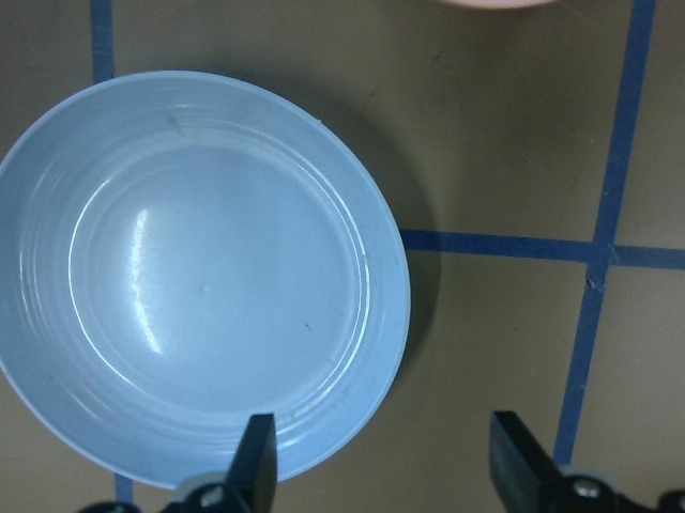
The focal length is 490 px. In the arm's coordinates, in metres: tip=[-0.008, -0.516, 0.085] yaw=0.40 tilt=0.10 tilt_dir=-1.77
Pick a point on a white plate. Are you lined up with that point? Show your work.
White plate: at (203, 262)
Where the gripper would land: (379, 353)
Offset right in the image ≈ -0.085 m
Offset up in the image ≈ 0.043 m
Image right, in the arm's axes = (cos(yaw), sin(yaw)) = (cos(0.40), sin(0.40)) = (0.921, 0.389)
Image up, in the arm's axes = (-sin(yaw), cos(yaw)) = (-0.389, 0.921)
Move = offset right × image right + offset up × image up = -0.085 × (0.921, 0.389) + 0.043 × (-0.389, 0.921) = (-0.095, 0.007) m
New position = tip + move = (-0.008, -0.516) + (-0.095, 0.007) = (-0.103, -0.509) m
Length of the move = √((-0.095)² + 0.007²) = 0.095 m
Lined up (within 0.02 m)? 0.095 ≥ 0.02, so no
